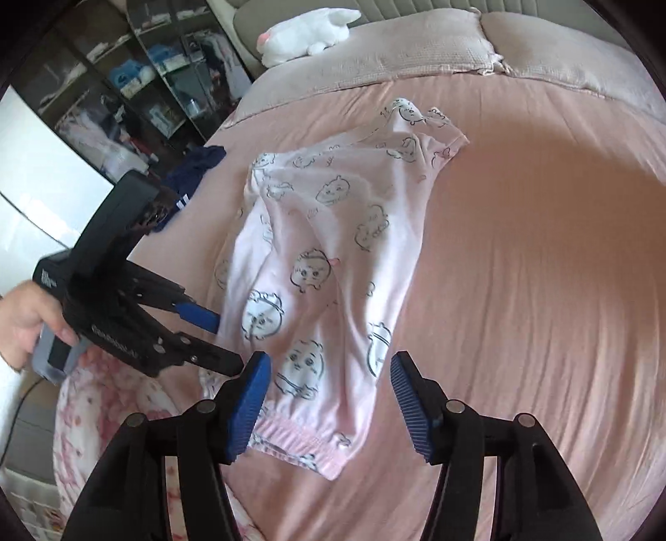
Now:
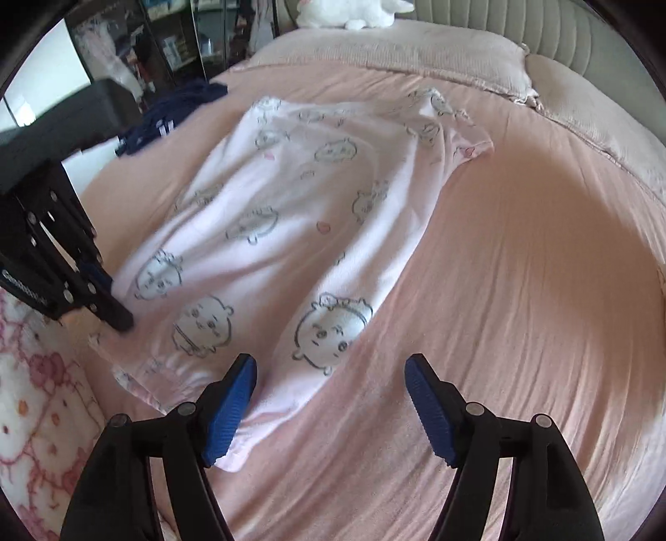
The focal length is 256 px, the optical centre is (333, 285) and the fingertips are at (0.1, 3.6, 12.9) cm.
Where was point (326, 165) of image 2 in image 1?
[328, 206]
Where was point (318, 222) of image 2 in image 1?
[331, 259]
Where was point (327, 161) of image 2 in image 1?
[328, 202]
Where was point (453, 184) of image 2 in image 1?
[439, 189]
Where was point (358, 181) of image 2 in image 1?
[356, 213]
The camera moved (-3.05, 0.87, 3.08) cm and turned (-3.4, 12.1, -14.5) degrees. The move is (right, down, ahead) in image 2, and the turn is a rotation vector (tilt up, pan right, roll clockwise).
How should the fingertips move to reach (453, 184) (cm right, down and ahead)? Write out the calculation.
Same point in image 1: (439, 189)
Lens distortion: large, but it has little effect on this depth
Without the rotation = (439, 189) rotated by (3.4, -12.1, 14.5) degrees = (403, 201)
Disparity in x = 403 − 453 = -50 px
Pixels from centre = 403 − 333 = 70 px
Depth = (focal length × move right − pixels from centre × move ahead) ÷ disparity = (256 × (-3.05) − 70 × 3.08) ÷ (-50) = (-780.8 − 215.6) ÷ (-50) = -996.4 ÷ (-50) = 19.9 cm
Right of the camera ≈ 10.8 cm
Down from the camera ≈ -9.1 cm
From the fingertips = (right, down, depth) − fingertips = (10.8, -9.1, 19.9) − (0.1, 3.6, 12.9) = (10.7, -12.7, 7.0) cm
Between the fingers? no
